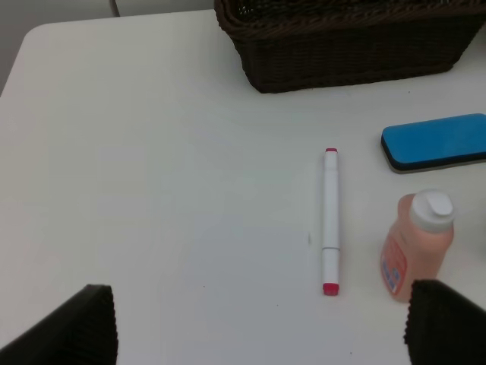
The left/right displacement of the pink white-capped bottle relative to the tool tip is 0.11 meters to the right.
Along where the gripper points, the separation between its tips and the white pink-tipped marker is 0.26 meters.
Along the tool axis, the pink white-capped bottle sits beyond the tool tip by 0.16 meters.
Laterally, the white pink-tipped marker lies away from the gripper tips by 0.07 meters to the right.
